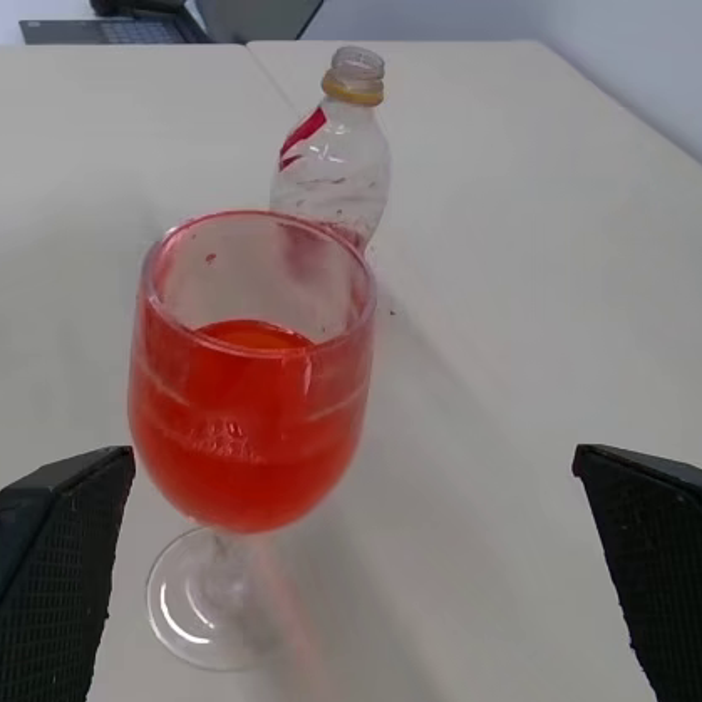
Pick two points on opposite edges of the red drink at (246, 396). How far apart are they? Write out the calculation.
Real size ≈ 6.5 cm
Edges: (228, 529), (257, 321)
Size in pixels = sqrt((257 - 228)^2 + (529 - 321)^2) = 210 px
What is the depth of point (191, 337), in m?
0.160
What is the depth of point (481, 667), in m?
0.277
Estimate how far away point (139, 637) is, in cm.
26.6
